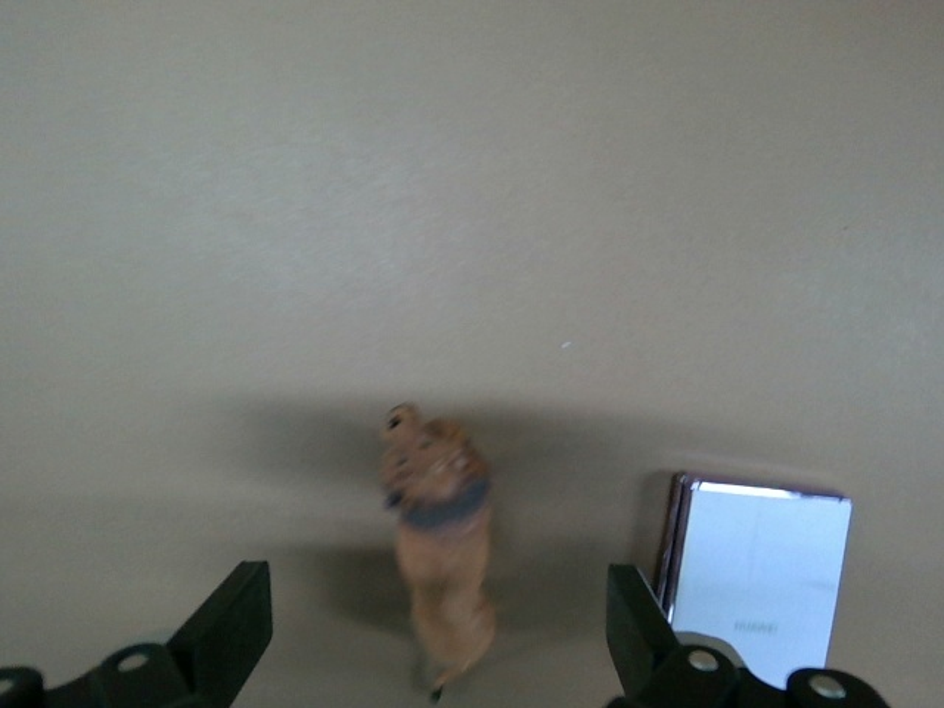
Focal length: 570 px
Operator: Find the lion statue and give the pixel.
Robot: 435,539
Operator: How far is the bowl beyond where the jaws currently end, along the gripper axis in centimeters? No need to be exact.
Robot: There isn't a bowl in this view.
